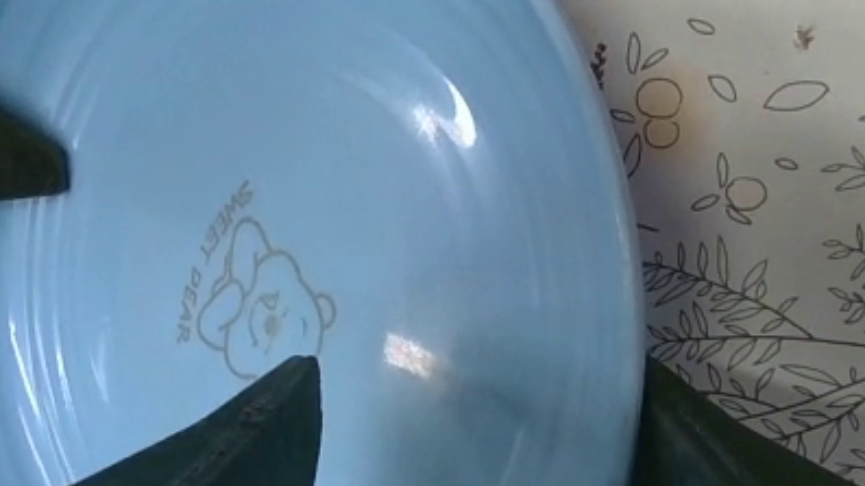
> how much further forward from the jaw tips to the blue plate @ (314, 92)
No need to be exact. Write numbers in words.
Seventy millimetres.
> Left of the end effector or right of it, where's the blue plate @ (314, 92)?
Left.
